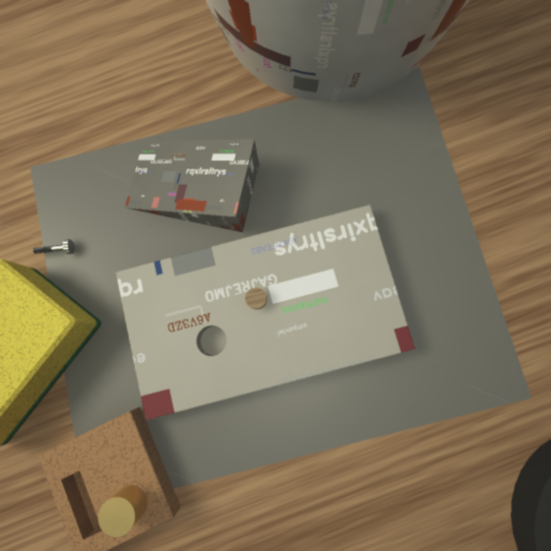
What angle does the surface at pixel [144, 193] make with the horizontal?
24 deg.

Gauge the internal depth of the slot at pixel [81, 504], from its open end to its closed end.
1.3 cm.

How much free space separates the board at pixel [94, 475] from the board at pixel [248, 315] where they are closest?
0.5 cm.

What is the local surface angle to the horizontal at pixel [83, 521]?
90 deg.

